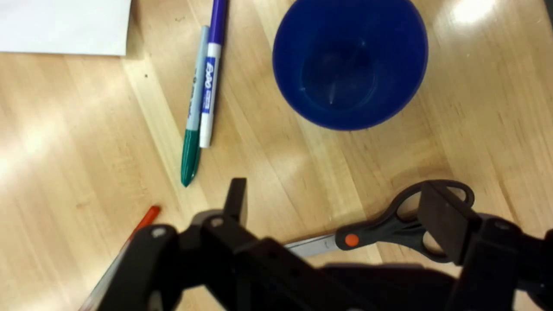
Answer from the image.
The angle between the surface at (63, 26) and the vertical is 83 deg.
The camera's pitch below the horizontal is 79 deg.
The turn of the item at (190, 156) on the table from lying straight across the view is 83 deg.
